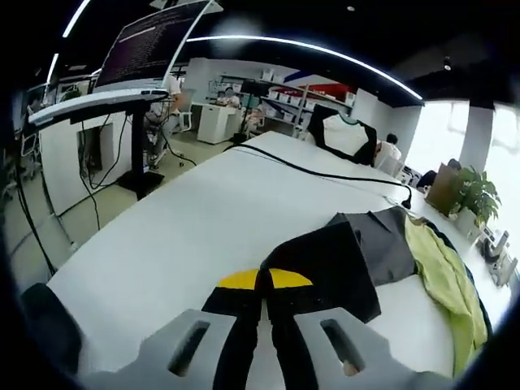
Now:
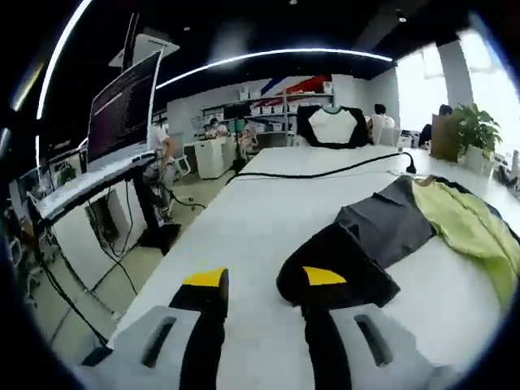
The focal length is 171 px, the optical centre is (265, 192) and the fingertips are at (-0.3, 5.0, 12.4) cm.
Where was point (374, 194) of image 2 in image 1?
[369, 213]
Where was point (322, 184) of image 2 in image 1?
[319, 184]
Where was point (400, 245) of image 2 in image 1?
[387, 271]
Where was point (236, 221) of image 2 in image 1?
[226, 188]
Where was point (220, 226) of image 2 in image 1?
[207, 188]
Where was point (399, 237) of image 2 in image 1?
[385, 262]
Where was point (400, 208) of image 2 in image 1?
[391, 236]
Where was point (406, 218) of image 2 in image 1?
[394, 247]
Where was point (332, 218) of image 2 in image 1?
[326, 221]
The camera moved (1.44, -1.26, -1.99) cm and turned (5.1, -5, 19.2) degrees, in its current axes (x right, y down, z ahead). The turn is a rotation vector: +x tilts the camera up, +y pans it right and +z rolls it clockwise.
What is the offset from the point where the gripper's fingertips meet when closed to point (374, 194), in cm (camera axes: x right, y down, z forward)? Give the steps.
In image 1: (369, 213)
Lens distortion: too large to triangulate
Estimated depth ≈ 26.9 cm
Right of the camera ≈ 20.1 cm
Down from the camera ≈ 0.3 cm
Offset = (right, down, depth) - fingertips = (20.1, 0.3, 26.9) - (-0.3, 5.0, 12.4) = (20.4, -4.7, 14.5) cm
Would the fingertips close on that exact spot? no
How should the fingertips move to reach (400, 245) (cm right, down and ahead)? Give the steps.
In image 1: (387, 271)
Lens distortion: too large to triangulate
Estimated depth ≈ 14.3 cm
Right of the camera ≈ 15.4 cm
Down from the camera ≈ 6.0 cm
Offset = (right, down, depth) - fingertips = (15.4, 6.0, 14.3) - (-0.3, 5.0, 12.4) = (15.7, 1.0, 1.9) cm
Would the fingertips close on that exact spot? no
